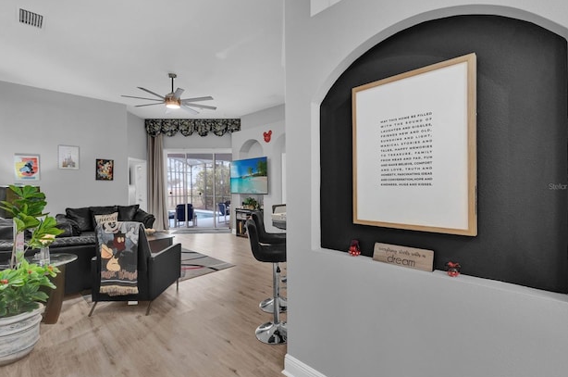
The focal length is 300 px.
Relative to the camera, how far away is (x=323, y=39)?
1727 mm

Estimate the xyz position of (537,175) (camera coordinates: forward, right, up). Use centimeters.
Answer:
(112, 96, 5)

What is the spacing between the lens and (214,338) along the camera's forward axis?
2.46m

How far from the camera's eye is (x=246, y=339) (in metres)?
2.45

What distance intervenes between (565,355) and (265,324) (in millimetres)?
2088

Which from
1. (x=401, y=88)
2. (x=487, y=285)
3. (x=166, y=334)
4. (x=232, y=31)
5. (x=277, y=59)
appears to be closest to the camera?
(x=487, y=285)

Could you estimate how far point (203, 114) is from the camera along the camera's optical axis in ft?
25.3

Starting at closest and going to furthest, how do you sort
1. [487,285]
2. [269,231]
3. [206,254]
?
1. [487,285]
2. [206,254]
3. [269,231]

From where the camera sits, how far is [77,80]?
5.20 meters

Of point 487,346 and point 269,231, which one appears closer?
point 487,346

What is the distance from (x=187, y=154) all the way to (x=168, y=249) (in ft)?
19.3

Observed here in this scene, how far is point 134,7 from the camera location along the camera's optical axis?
3.05 meters

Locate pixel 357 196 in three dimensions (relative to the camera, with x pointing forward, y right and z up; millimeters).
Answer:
(1655, 413, -47)

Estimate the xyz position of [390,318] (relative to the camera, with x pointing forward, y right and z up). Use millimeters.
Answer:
(1471, 532, -644)

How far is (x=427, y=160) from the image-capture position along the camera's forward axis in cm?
136

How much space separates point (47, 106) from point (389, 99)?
6745mm

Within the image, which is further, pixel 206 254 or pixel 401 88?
pixel 206 254

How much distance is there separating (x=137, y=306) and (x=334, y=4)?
3.27 metres

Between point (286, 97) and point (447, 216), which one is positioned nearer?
point (447, 216)

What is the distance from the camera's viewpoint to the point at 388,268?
1.48 m

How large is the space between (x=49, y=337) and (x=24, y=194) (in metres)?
1.22

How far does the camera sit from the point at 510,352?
44.4 inches

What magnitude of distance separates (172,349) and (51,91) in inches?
234
